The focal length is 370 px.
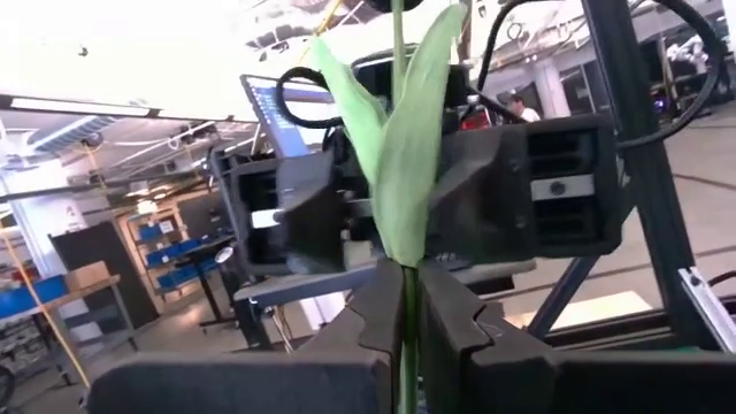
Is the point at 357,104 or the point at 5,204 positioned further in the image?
the point at 5,204

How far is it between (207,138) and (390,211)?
5.277 m

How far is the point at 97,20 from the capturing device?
3.112 metres

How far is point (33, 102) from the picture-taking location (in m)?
2.517

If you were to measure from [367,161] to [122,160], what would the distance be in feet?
19.013

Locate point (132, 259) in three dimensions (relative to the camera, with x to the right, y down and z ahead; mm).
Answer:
(-2926, 599, 4529)

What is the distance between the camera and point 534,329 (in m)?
0.541

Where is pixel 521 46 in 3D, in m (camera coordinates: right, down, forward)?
(1.745, -1.905, 4.295)

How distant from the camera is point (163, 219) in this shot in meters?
4.817

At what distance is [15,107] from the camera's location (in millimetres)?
2444

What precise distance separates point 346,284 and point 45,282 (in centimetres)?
352.2

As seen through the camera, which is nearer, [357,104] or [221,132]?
[357,104]

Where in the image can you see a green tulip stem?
(409, 343)

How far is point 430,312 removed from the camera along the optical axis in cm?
7.6

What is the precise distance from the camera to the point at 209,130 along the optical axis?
4.822 meters

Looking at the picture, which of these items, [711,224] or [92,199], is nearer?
[711,224]

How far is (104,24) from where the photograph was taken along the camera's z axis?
3.168m

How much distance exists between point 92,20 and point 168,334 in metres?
3.403
